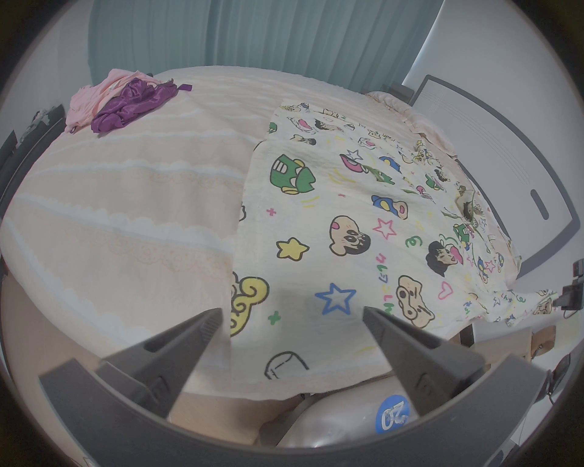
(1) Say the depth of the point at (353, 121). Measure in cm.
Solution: It's roughly 32.7 cm from the lens.
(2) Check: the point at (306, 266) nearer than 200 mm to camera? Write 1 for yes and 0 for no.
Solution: 1
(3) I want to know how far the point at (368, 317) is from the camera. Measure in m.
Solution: Around 0.085 m.
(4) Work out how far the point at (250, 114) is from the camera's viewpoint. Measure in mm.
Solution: Roughly 231 mm from the viewpoint.
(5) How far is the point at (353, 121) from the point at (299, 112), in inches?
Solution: Close to 6.1 in.
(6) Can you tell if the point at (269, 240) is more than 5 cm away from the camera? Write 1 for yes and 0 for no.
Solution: 1
